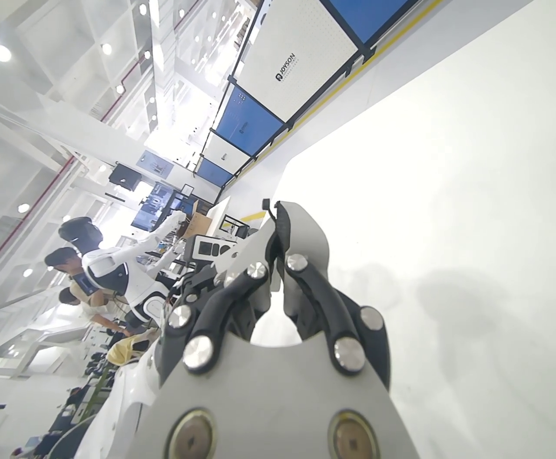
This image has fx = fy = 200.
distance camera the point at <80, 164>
Roughly 386.1 centimetres.
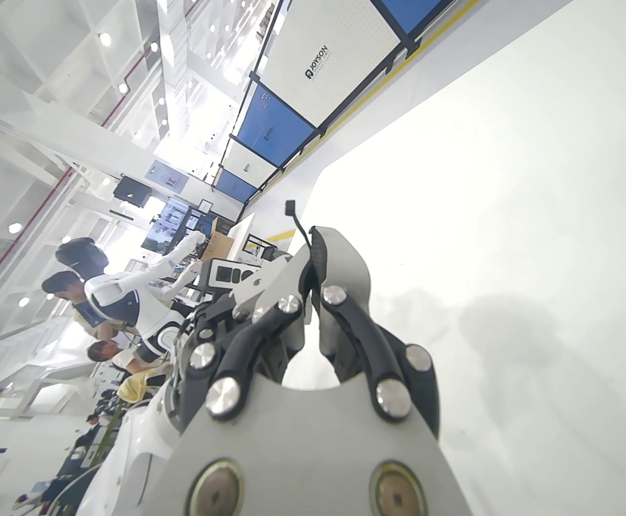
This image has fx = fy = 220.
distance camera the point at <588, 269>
Roughly 14.8 centimetres.
